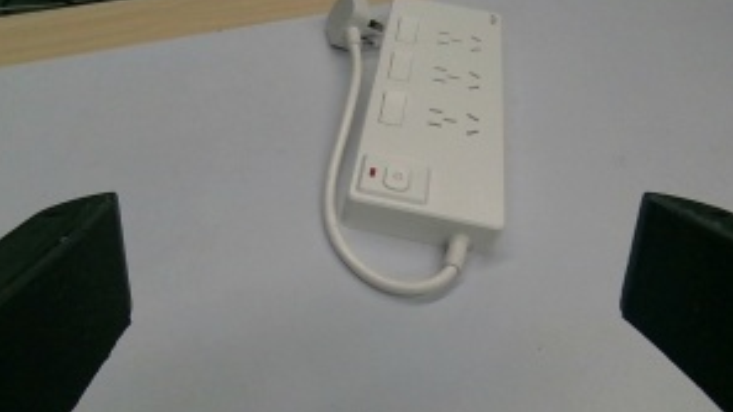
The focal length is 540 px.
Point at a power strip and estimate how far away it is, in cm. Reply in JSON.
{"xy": [425, 186], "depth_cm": 29.3}
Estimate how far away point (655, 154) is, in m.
0.366
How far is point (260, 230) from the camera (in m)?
0.295
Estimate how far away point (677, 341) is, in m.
0.083
